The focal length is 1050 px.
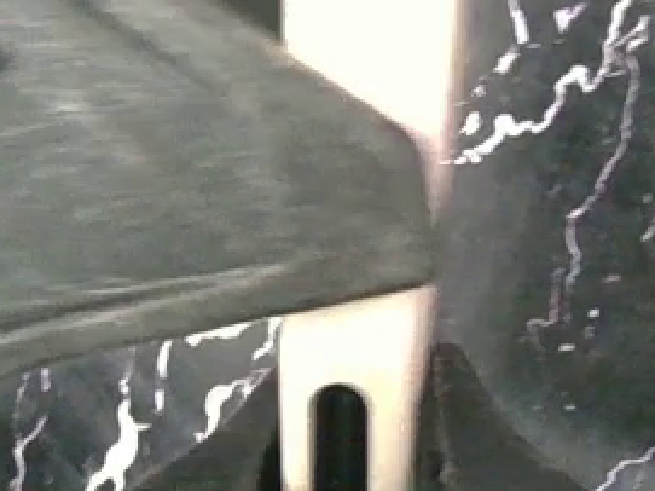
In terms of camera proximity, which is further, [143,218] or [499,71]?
[499,71]

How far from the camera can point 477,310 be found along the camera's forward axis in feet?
0.695

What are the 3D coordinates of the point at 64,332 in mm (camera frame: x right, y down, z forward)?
(-20, 7, 83)

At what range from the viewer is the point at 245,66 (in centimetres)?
7.9

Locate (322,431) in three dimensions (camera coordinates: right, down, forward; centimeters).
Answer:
(0.0, 1.7, 9.4)

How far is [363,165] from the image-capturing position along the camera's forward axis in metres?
0.082

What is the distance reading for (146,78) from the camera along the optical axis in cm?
7.9

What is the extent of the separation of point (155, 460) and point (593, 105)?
15.8 cm

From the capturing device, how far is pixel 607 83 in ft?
0.621

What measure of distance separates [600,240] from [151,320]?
0.127 m

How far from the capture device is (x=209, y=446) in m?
0.104

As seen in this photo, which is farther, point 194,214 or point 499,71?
point 499,71

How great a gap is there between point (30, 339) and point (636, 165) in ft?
0.432

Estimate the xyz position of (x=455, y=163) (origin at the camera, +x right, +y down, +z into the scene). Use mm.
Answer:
(27, -17, 214)

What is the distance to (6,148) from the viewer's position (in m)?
0.081

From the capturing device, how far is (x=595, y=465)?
19.5 cm

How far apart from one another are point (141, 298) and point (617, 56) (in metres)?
0.130

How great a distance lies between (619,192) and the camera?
189 mm
